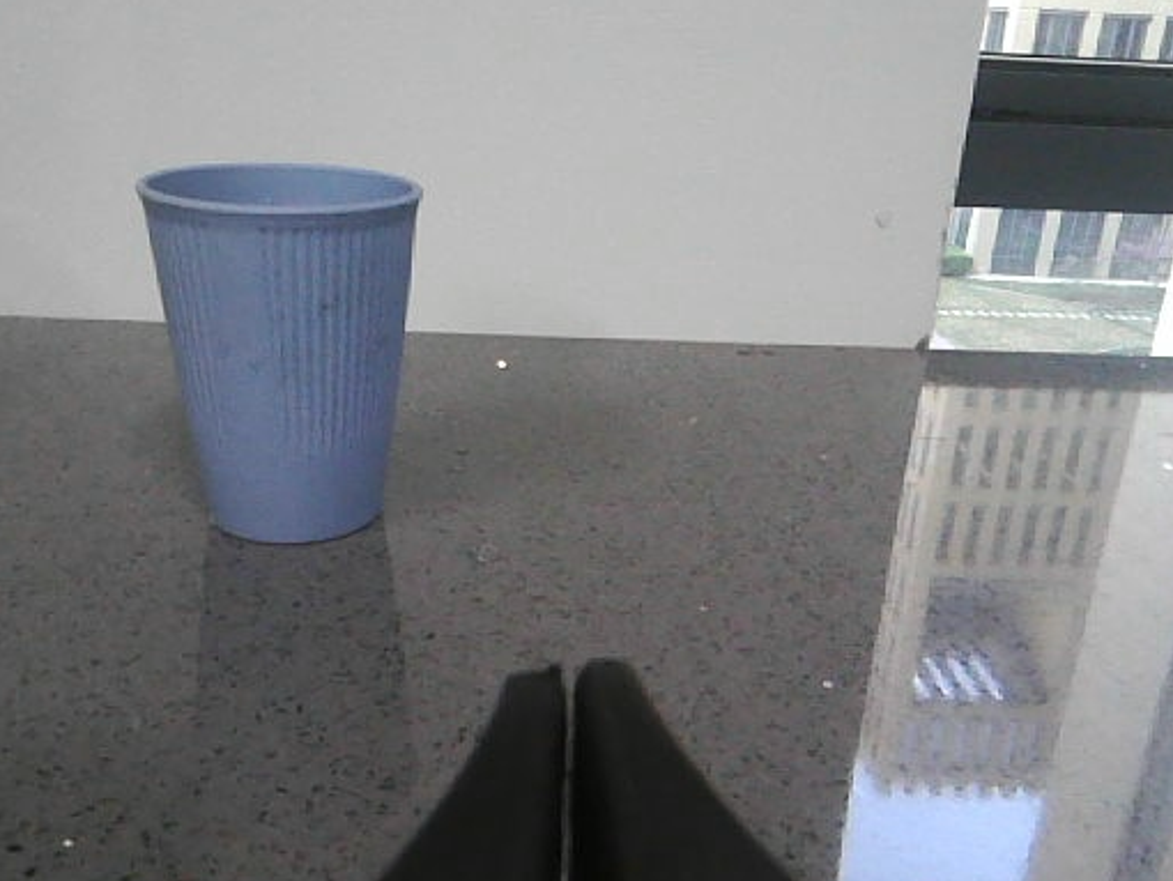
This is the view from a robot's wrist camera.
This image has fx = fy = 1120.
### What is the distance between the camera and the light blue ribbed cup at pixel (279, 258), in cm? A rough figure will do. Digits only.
31

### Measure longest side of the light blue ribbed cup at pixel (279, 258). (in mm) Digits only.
123

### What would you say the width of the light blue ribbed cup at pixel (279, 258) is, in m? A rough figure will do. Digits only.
0.07

